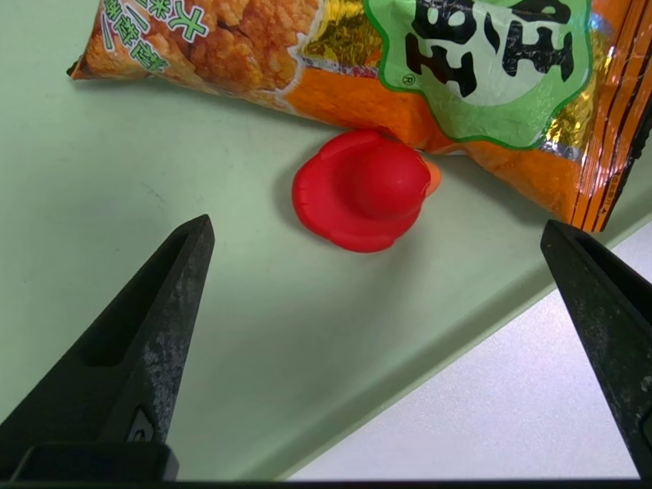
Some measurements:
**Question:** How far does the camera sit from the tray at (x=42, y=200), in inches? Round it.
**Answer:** 7in

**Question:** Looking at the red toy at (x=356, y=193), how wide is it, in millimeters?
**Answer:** 45mm

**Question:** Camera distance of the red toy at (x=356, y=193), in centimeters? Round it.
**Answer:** 15cm

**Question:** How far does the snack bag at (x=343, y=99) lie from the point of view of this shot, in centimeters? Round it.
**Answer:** 15cm

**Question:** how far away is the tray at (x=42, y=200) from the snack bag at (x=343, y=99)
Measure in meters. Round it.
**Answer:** 0.13m

